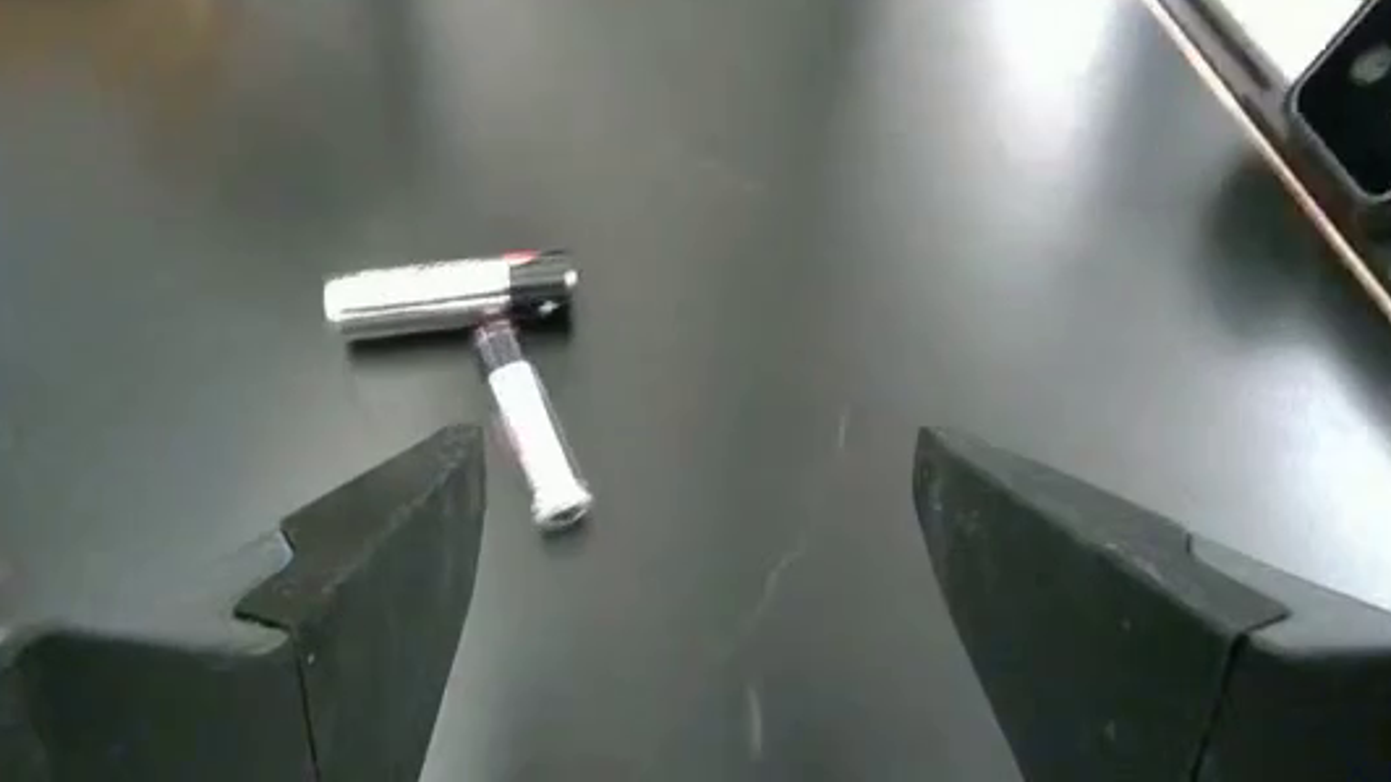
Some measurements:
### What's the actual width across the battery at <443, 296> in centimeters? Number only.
1.5

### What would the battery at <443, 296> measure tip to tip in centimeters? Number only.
5.4

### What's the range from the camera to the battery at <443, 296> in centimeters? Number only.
18.2

